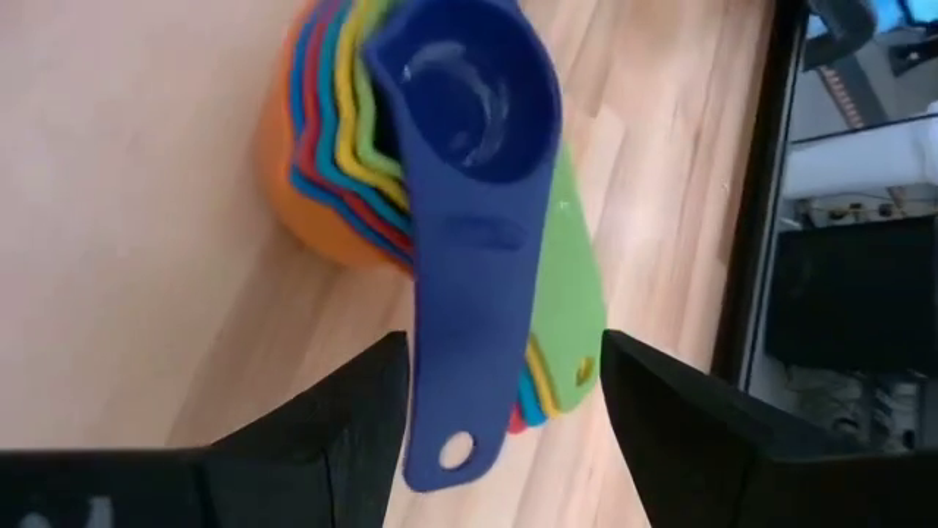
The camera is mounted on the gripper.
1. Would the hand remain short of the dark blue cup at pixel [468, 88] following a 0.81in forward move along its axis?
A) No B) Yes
B
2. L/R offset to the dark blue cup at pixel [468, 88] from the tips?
Left: 0.4in
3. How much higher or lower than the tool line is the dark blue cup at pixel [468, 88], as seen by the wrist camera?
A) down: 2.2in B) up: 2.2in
B
